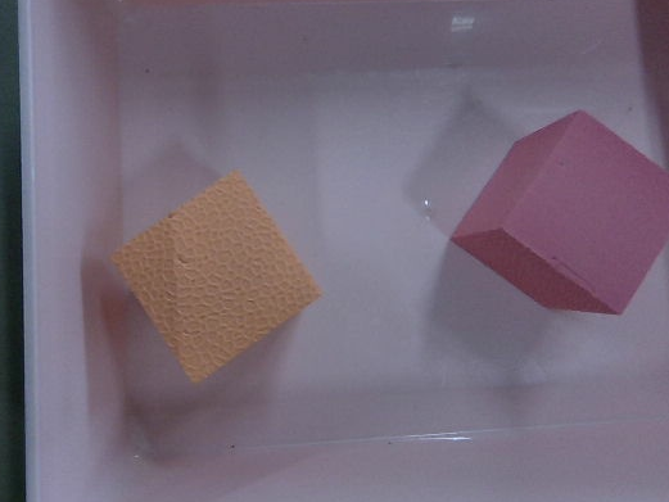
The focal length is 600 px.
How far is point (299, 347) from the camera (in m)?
0.293
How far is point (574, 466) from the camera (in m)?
0.252
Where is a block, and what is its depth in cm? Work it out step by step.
Location: (577, 212)
Edges: (501, 165), (649, 267)
Apparent size = sqrt((649 - 501)^2 + (267 - 165)^2) = 180 px
Physical size: about 8.0 cm
Distance = focal length * physical size / apparent size = 600 * 8.0 / 180 = 26.7 cm
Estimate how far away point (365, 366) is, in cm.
29.4
